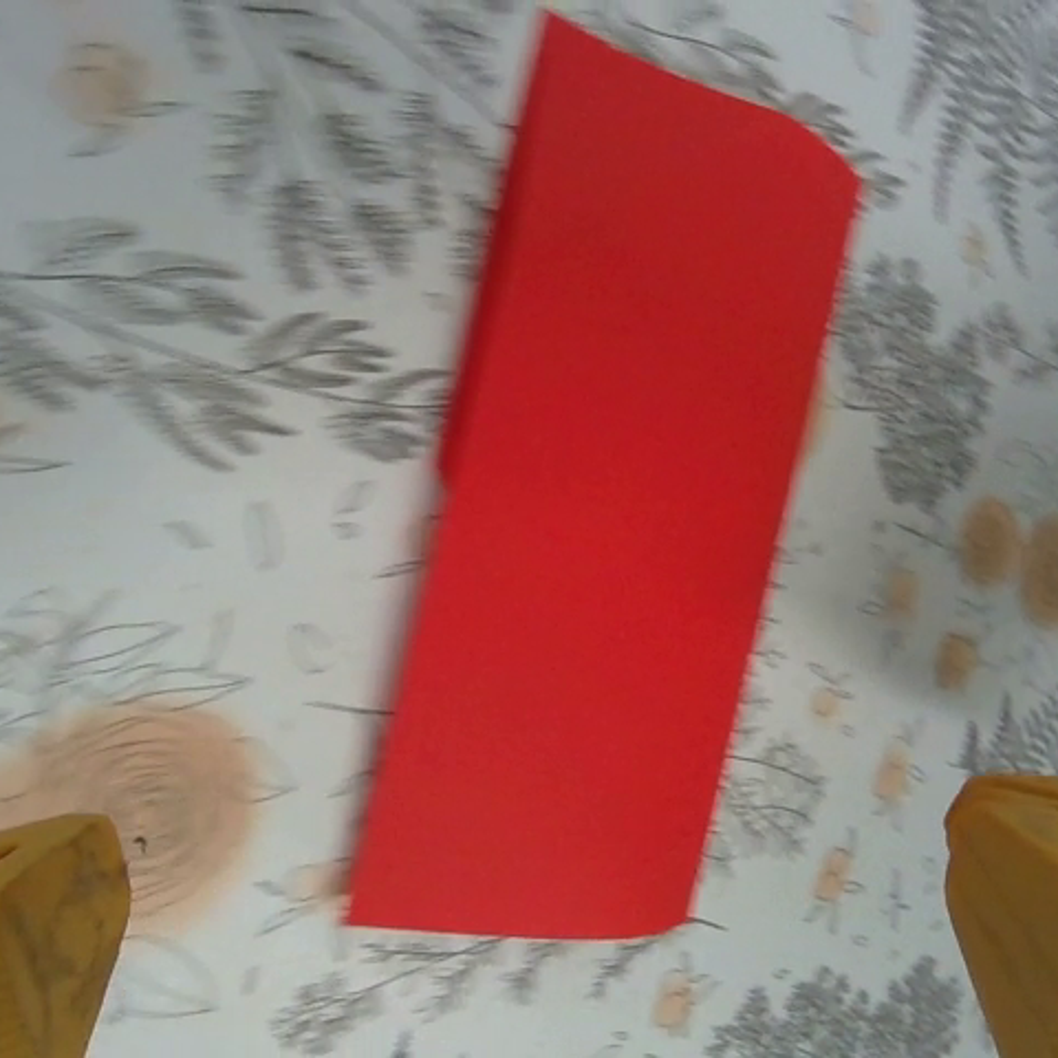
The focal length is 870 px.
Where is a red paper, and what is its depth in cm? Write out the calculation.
Location: (622, 446)
Edge pixels: (508, 932), (704, 89)
Size in pixels = sqrt((704 - 508)^2 + (932 - 89)^2) = 865 px
True size ≈ 20.2 cm
Depth = focal length * true size / size in pixels = 870 * 20.2 / 865 = 20.3 cm
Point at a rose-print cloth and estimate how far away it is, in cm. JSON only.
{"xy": [153, 243], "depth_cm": 15.2}
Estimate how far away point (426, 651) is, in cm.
18.4
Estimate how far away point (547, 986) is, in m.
0.213
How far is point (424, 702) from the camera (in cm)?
18.5
